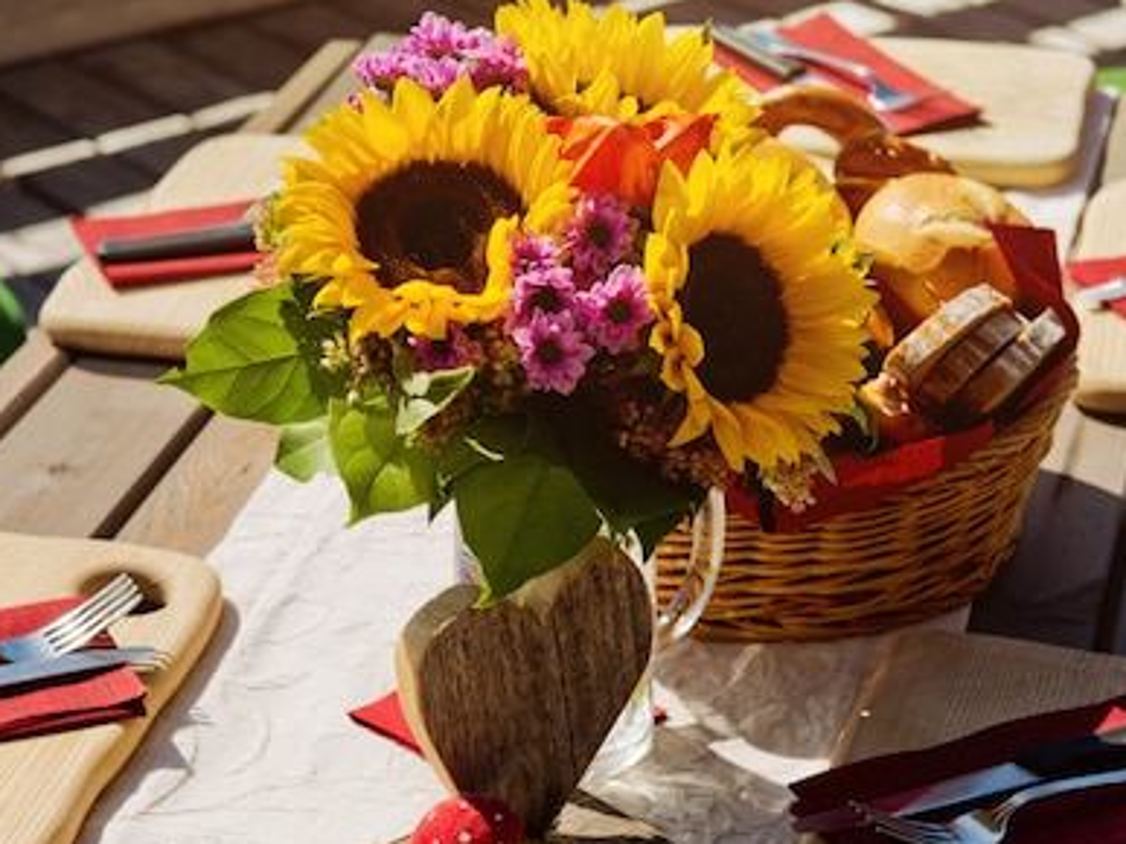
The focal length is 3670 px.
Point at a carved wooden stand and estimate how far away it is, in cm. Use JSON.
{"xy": [525, 758], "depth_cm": 142.7}
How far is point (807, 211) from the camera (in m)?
1.343
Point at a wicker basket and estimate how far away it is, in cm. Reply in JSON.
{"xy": [883, 548], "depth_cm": 157.8}
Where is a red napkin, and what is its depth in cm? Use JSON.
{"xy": [1063, 819], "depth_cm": 144.8}
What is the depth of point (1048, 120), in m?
2.122
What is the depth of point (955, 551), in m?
1.611
